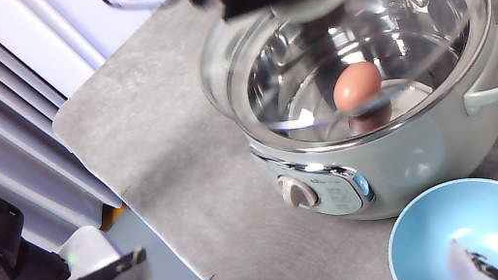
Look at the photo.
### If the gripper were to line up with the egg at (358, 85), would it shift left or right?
right

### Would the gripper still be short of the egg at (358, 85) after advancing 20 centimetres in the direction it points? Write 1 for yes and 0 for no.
1

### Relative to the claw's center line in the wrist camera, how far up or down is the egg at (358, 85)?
up: 0.3 centimetres

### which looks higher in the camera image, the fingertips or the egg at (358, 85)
the egg at (358, 85)

